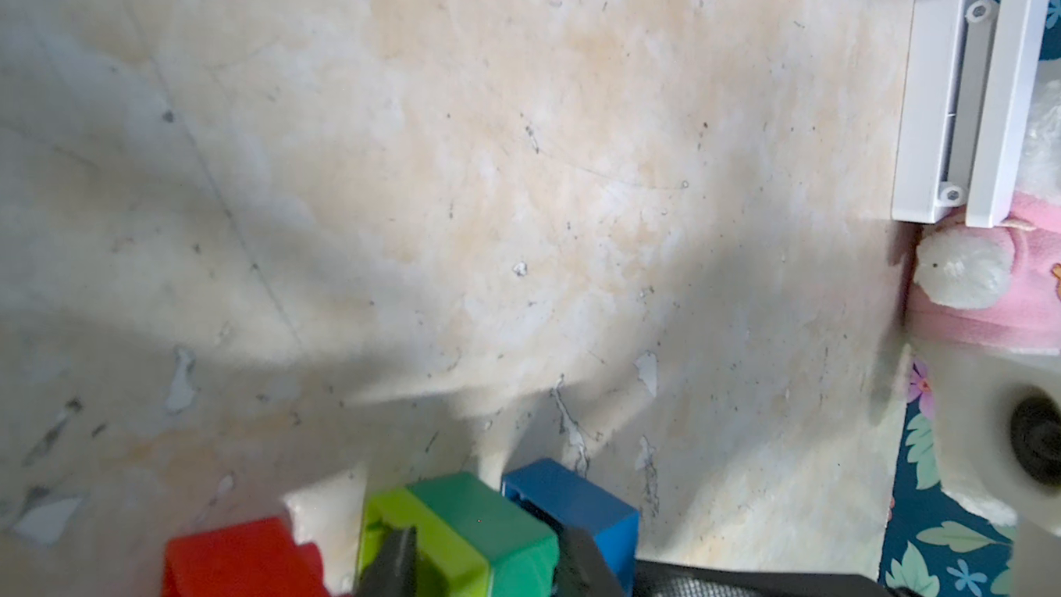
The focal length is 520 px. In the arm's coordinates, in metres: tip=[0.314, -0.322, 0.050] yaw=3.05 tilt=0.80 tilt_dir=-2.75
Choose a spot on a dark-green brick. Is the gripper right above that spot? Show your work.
Dark-green brick: pixel (502, 517)
Going straight down, the gripper lands at: (466, 533)
Offset right in the picture ≈ 0.013 m
Offset up in the picture ≈ -0.005 m (as if seen from straight overhead; perspective puts the point's pixel above the landing spot)
Picture right, in the arm's axes = (cos(yaw), sin(yaw)) = (cos(3.05), sin(3.05)) = (-0.996, 0.091)
Picture up, in the arm's axes = (-sin(yaw), cos(yaw)) = (-0.091, -0.996)
Move = offset right * picture right + offset up * picture up = 0.013 * (-0.996, 0.091) + (-0.005) * (-0.091, -0.996) = (-0.012, 0.006) m
Goal = tip + move = (0.314, -0.322) + (-0.012, 0.006) = (0.302, -0.316) m
Distance to move = sqrt((-0.012)^2 + 0.006^2) = 0.013 m
Lined up (within 0.02 m)? 0.013 < 0.02, so yes
